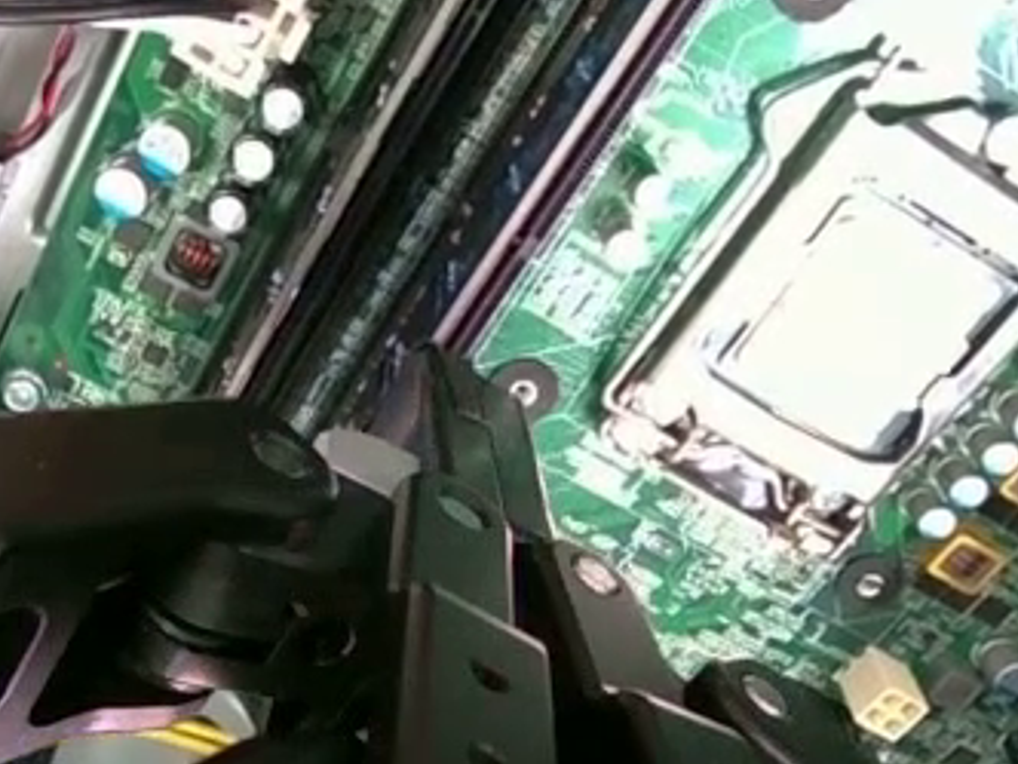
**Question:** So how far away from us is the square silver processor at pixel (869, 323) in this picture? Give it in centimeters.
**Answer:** 19.0

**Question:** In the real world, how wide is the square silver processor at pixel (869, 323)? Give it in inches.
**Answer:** 1.4

